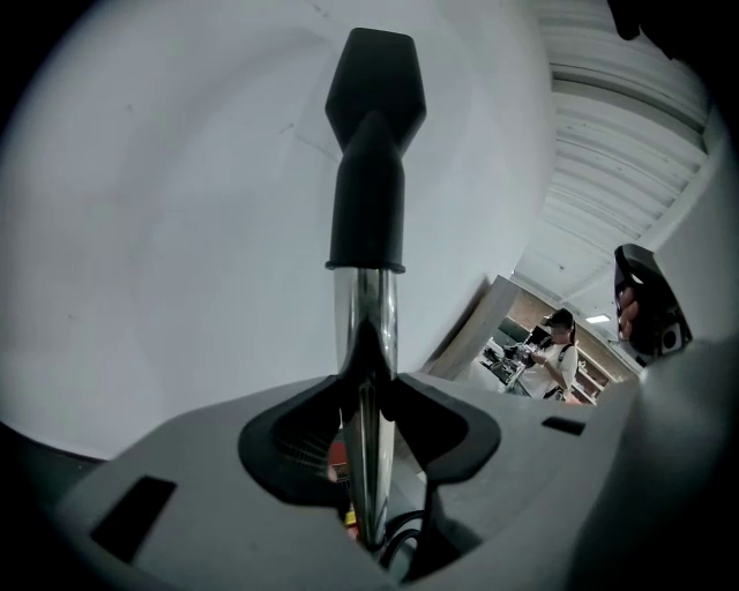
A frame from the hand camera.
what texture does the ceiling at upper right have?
parallel ridges, like corrugated panels
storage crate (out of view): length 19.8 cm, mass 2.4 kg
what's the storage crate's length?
The storage crate is 19.8 cm long.
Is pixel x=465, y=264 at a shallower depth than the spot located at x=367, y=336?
no
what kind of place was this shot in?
It's an indoor room that looks like a workshop or lab, with equipment in the background.
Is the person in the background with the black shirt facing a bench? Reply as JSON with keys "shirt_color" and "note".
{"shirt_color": "white", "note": "The person's shirt is white, not black; they seem to be facing equipment."}
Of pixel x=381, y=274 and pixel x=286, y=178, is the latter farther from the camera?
yes
